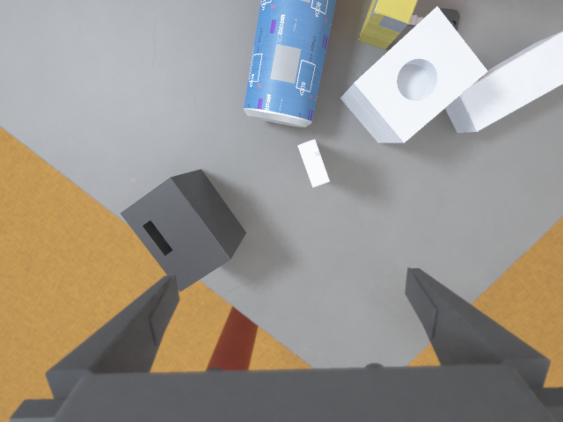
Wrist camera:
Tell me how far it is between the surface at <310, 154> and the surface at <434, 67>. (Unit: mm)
91
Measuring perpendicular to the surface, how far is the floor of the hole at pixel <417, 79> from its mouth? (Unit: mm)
15
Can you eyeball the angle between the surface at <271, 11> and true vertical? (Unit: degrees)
55
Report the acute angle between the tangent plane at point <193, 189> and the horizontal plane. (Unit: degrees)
90
